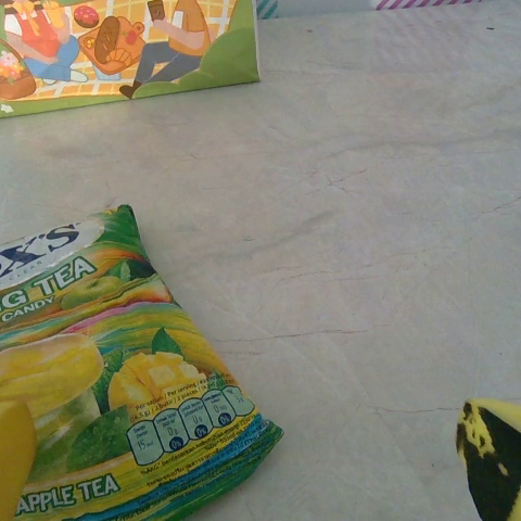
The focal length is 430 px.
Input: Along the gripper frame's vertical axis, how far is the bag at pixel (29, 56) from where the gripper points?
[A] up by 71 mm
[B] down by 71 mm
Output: A
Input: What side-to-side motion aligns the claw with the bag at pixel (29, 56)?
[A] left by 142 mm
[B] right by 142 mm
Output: A
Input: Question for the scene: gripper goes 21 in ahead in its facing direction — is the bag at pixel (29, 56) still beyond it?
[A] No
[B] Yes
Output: A
